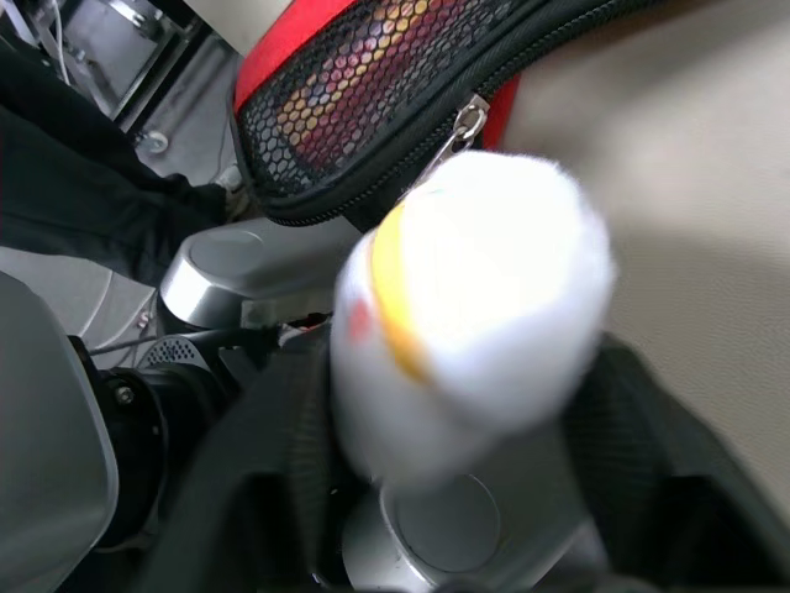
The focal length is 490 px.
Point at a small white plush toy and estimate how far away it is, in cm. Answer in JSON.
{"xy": [473, 299], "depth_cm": 6.4}
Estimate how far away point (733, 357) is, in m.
0.110
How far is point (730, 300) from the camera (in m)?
0.113
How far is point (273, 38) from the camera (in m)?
0.170
